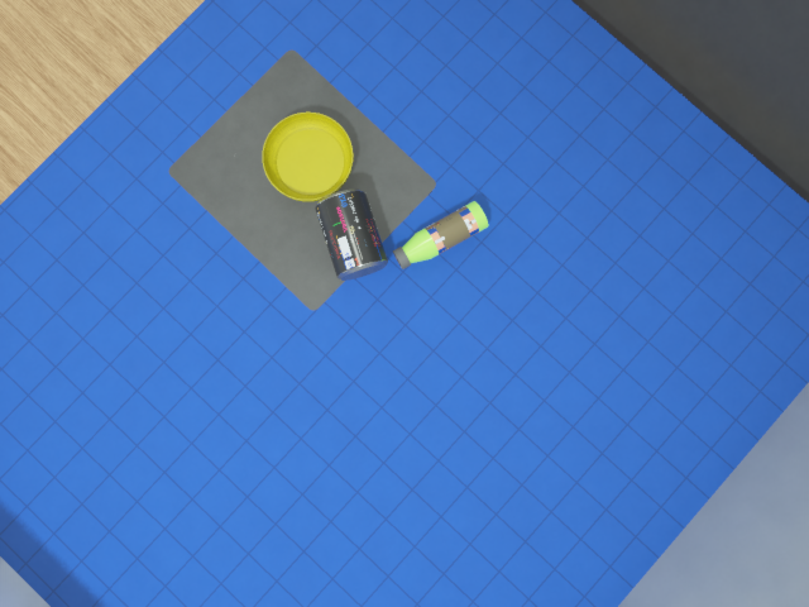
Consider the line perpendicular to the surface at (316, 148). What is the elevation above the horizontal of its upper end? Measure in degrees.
90
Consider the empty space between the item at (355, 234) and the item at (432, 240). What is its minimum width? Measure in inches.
0.5
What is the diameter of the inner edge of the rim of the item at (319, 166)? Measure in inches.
4.9
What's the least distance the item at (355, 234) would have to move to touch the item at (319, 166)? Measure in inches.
0.4
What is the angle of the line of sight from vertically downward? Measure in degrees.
5
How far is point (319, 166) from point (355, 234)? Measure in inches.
5.7
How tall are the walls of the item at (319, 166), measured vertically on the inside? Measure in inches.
1.0
